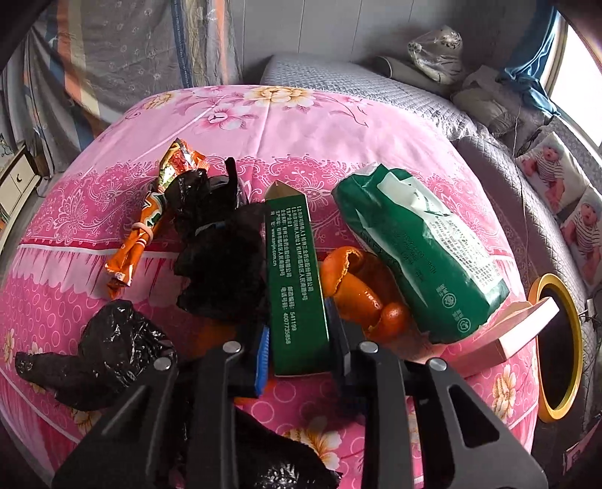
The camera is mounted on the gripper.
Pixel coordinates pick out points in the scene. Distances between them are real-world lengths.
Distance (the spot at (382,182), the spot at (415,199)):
3.2 cm
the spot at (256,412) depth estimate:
11.1 cm
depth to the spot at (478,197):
25.0 cm
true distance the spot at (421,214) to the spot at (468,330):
8.3 cm
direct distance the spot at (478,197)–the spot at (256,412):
35.3 cm
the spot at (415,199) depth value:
15.5 cm
